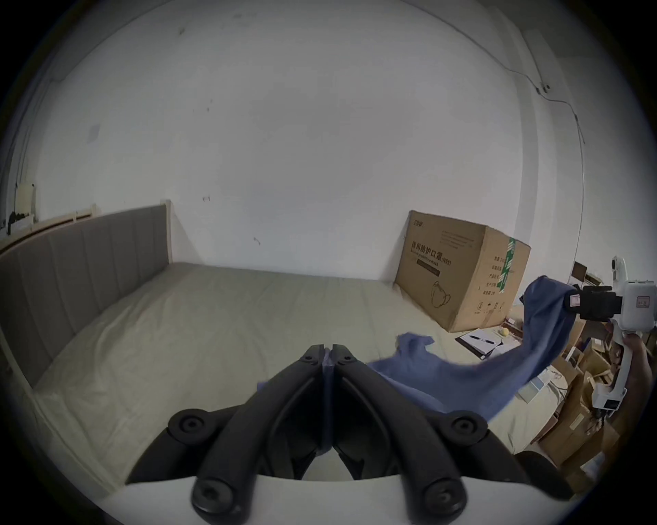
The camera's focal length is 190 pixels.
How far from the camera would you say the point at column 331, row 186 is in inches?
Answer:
Approx. 41.5 inches
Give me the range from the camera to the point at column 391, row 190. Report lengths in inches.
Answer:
Approx. 43.9 inches
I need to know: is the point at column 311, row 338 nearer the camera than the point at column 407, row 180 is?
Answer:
Yes
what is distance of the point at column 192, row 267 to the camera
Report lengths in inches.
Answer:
Approx. 38.0 inches
